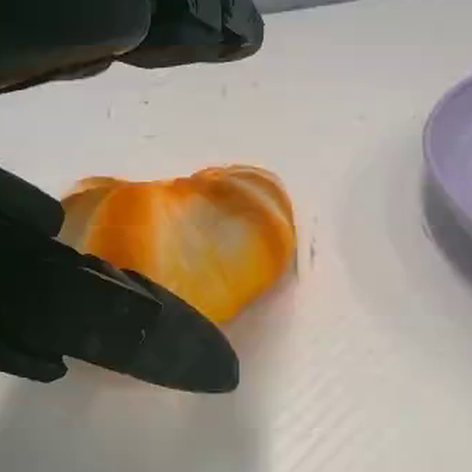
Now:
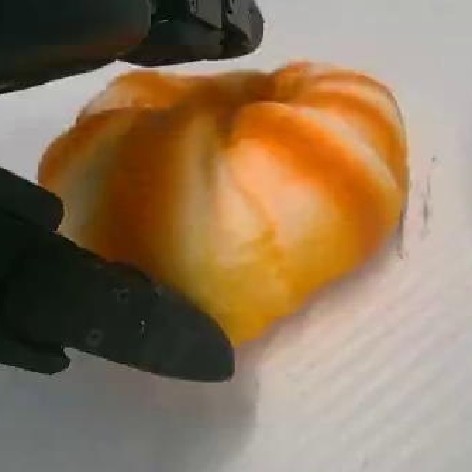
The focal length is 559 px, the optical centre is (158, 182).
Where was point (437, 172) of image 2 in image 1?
[319, 228]
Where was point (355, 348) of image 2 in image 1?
[271, 344]
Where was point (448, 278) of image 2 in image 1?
[332, 293]
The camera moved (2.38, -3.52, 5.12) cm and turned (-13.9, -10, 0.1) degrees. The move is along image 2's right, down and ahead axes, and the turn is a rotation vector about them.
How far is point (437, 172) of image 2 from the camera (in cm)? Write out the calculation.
Same point in image 1: (319, 228)
Lens distortion: small
Without the rotation = (319, 228) rotated by (13.9, 10, -0.1) degrees = (434, 89)
Disparity in y = 89 − 172 = -83 px
Pixels from centre = 89 − 182 = -93 px
Depth = (focal length × move down − pixels from centre × move ahead) / disparity = (559 × (-3.52) − (-93) × 5.12) / (-83) = (-1967.68 − (-476.16)) / (-83) = -1491.52 / (-83) = 18.0 cm
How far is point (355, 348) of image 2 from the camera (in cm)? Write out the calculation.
Same point in image 1: (271, 344)
Lens distortion: small
Without the rotation = (271, 344) rotated by (13.9, 10, -0.1) degrees = (371, 208)
Disparity in y = 208 − 348 = -140 px
Pixels from centre = 208 − 182 = 26 px
Depth = (focal length × move down − pixels from centre × move ahead) / disparity = (559 × (-3.52) − 26 × 5.12) / (-140) = (-1967.68 − 133.12) / (-140) = -2100.8 / (-140) = 15.0 cm
